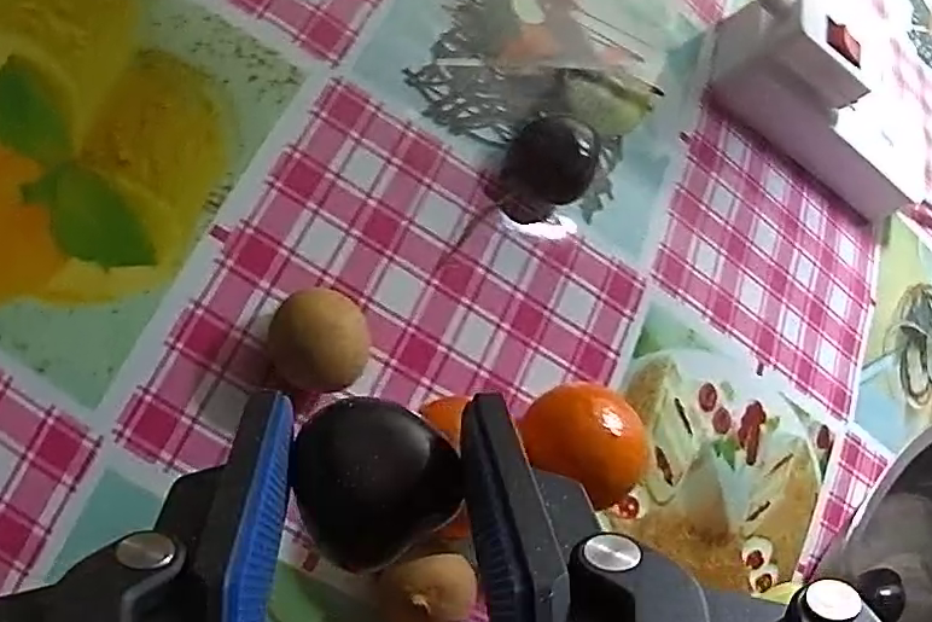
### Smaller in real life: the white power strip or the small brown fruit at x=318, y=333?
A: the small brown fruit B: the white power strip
A

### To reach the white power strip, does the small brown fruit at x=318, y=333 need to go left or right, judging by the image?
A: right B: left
A

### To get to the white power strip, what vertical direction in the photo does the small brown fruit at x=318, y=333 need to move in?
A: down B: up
B

